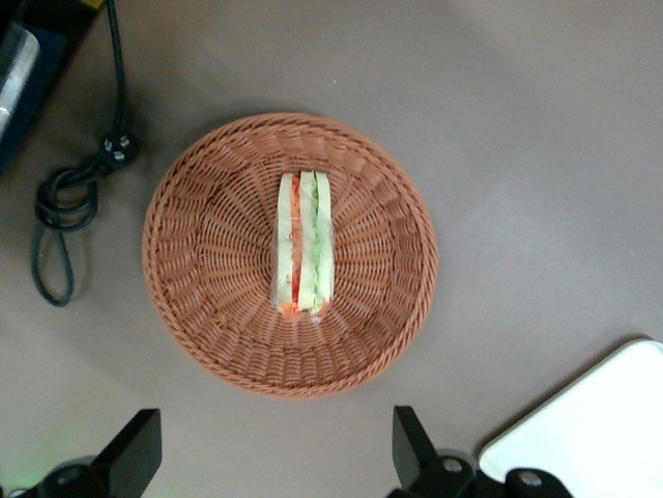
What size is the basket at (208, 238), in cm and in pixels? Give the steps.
True span ≈ 29.2 cm
Edges: (166, 173), (412, 337)
Span in pixels = sqrt((412 - 166)^2 + (337 - 173)^2) = 296 px
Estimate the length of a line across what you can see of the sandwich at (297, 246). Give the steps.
True span ≈ 5.0 cm
Edges: (277, 246), (333, 246)
Span in pixels = 333 - 277 = 56 px
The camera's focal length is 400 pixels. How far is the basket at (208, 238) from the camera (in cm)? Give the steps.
Depth = focal length * true span / span in pixels = 400 * 29.2 / 296 = 39.5 cm
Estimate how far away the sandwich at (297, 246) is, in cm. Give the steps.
Depth = focal length * true span / span in pixels = 400 * 5.0 / 56 = 35.7 cm
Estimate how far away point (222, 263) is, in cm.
44.3
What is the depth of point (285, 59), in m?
0.402
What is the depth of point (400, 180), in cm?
37.9
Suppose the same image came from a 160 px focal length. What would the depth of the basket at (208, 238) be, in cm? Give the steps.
Depth = focal length * true span / span in pixels = 160 * 29.2 / 296 = 15.8 cm
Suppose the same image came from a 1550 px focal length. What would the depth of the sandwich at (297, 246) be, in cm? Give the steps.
Depth = focal length * true span / span in pixels = 1550 * 5.0 / 56 = 138.4 cm
